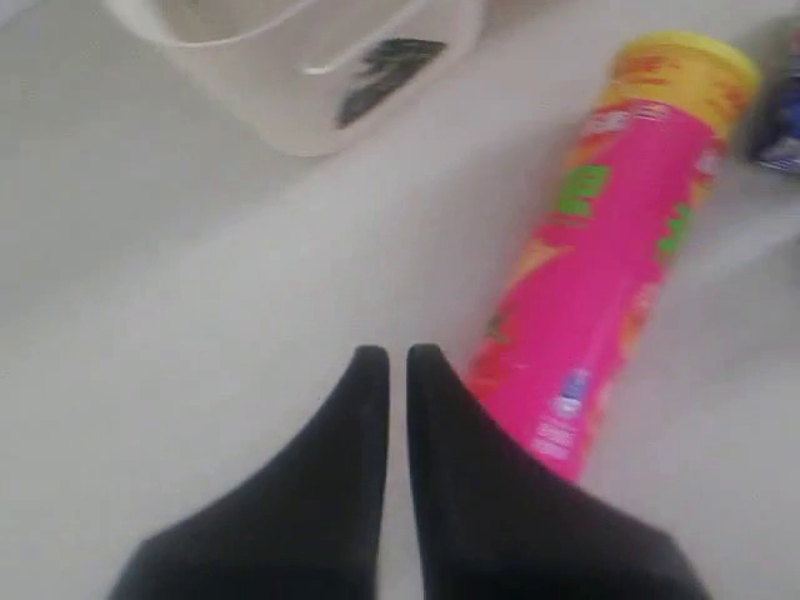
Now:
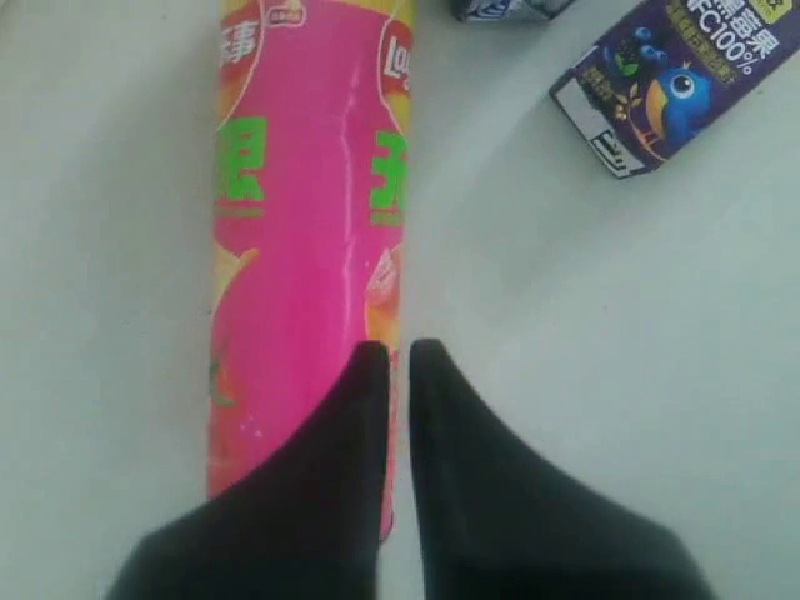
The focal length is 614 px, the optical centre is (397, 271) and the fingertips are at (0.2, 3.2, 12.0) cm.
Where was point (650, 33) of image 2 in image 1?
out of view
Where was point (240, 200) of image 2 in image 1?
[569, 215]
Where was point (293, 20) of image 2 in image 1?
[654, 116]
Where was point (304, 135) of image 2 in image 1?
[631, 186]
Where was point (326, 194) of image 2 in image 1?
[631, 228]
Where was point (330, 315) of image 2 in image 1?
[601, 308]
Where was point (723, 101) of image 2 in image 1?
out of view
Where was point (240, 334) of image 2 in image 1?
[531, 300]
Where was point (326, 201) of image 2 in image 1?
[629, 232]
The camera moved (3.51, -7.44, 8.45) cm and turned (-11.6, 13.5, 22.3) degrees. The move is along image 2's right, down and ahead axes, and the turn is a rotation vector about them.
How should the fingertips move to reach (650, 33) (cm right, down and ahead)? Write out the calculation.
In image 1: out of view, so can't triangulate
Depth by eye ~ 22.7 cm
Right of the camera ~ 9.2 cm
Down from the camera ~ -8.7 cm
From the fingertips = (right, down, depth) - fingertips = (9.2, -8.7, 22.7) - (0.2, 3.2, 12.0) = (9.0, -11.9, 10.7) cm
Between the fingers? no
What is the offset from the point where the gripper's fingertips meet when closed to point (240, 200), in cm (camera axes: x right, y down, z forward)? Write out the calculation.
In image 1: (569, 215)
Lens distortion: small
Corrected for the turn = (569, 215) rotated by (11.6, -13.5, -22.3) degrees = (369, 57)
Shift in y = 57 - 200 = -143 px
Pixels from centre = 57 - 271 = -214 px
Depth = (focal length * move down - pixels from centre * move ahead) / shift = (614 * (-7.44) - (-214) * 8.45) / (-143) = (-4568.16 - (-1808.3)) / (-143) = -2759.86 / (-143) = 19.3 cm
Right of the camera = (x - centre x) * depth / focal length = (240 - 397) * 19.3 / 614 = -4.9 cm
Down from the camera = (y - centre y) * depth / focal length = (200 - 271) * 19.3 / 614 = -2.2 cm
From the fingertips = (right, down, depth) - fingertips = (-4.9, -2.2, 19.3) - (0.2, 3.2, 12.0) = (-5.1, -5.4, 7.3) cm
Between the fingers? no
